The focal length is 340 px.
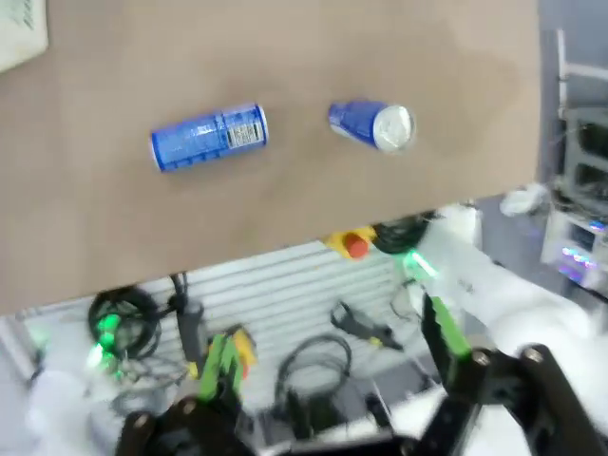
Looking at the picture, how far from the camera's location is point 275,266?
0.660 metres

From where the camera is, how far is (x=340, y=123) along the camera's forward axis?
0.393 meters

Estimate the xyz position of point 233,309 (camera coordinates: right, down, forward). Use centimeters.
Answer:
(-14.6, 15.1, 67.0)

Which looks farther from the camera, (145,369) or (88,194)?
(145,369)

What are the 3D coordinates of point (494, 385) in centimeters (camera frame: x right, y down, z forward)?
(5.6, 4.5, 8.5)

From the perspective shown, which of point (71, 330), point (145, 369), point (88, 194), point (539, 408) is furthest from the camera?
point (145, 369)

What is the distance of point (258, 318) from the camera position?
2.286ft

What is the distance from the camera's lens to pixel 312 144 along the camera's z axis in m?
0.443

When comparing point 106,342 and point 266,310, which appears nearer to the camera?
point 106,342

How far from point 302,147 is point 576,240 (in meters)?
2.416

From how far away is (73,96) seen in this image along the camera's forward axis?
0.326 meters

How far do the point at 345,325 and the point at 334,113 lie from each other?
1.531 feet

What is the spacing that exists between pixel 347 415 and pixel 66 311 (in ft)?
2.408

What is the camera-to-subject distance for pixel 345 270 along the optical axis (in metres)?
0.708

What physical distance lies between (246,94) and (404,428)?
3.017 ft

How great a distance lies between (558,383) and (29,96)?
520 mm

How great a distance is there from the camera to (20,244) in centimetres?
37.3

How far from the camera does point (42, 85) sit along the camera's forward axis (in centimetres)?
30.4

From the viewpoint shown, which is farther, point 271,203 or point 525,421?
point 271,203

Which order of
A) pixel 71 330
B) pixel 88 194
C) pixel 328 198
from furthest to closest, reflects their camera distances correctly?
pixel 71 330
pixel 328 198
pixel 88 194

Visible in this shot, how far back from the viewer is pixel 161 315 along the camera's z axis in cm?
60.9

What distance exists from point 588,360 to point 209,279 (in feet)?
2.192

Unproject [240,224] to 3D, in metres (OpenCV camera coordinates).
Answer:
(-0.088, -0.013, 0.463)
